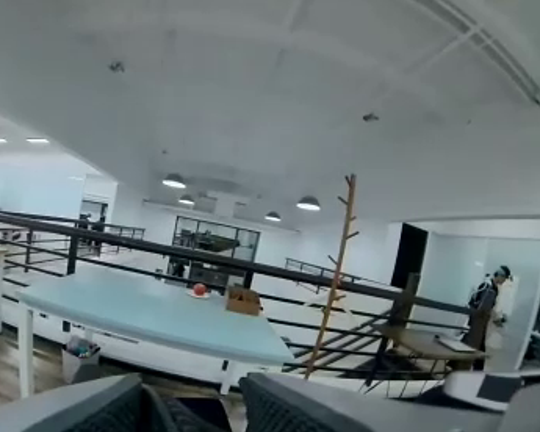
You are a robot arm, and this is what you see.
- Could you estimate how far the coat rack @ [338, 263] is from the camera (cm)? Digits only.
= 155.2
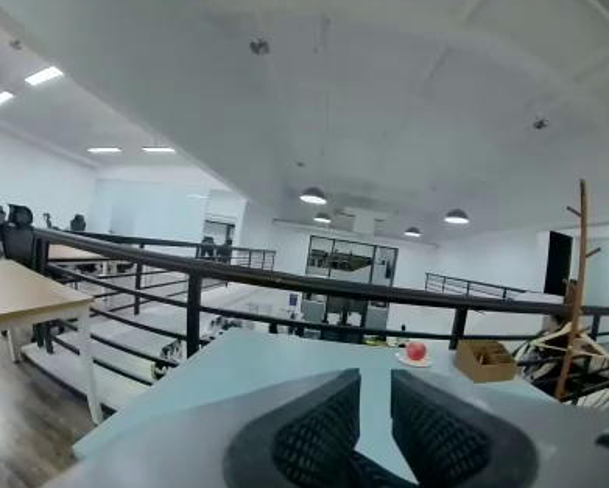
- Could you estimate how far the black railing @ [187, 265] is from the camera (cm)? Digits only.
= 122.2
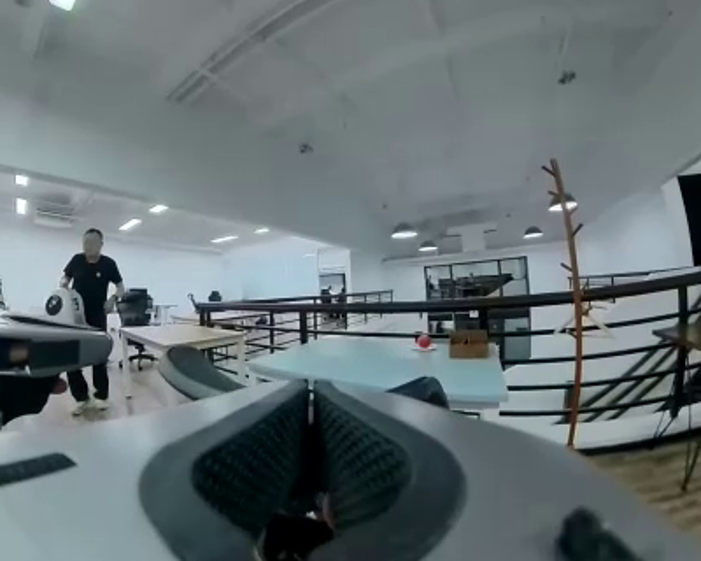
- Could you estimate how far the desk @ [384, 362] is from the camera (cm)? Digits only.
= 139.4
